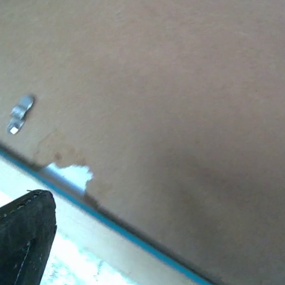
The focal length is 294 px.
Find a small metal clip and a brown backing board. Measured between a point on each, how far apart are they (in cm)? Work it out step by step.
Small metal clip: at (20, 113), depth ~ 17.4 cm
Brown backing board: at (208, 40), depth ~ 18.1 cm
Offset across the image ~ 12.2 cm
Depth offset = 18.1 - 17.4 = 0.7 cm
Straight-line distance = sqrt(offset across the image**2 + depth offset**2) = sqrt(12.2**2 + 0.7**2) = 12.2 cm
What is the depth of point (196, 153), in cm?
16.5
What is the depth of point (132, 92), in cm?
17.4
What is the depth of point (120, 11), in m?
0.188
